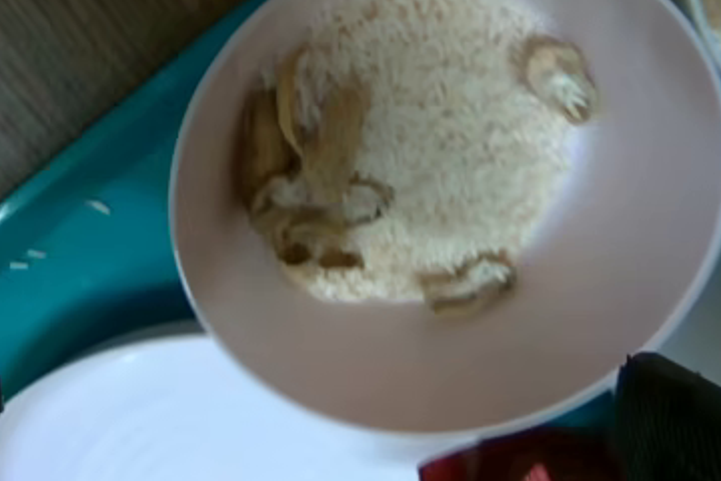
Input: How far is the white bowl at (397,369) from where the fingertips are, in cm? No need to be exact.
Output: 8 centimeters.
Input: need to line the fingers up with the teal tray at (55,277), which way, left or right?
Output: Left.
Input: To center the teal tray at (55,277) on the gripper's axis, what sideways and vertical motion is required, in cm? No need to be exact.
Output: Left 8 centimeters, down 5 centimeters.
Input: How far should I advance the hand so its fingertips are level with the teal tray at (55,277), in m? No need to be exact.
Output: 0.09 meters.
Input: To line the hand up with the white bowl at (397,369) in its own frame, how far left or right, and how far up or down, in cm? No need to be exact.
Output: Right 2 centimeters, down 6 centimeters.
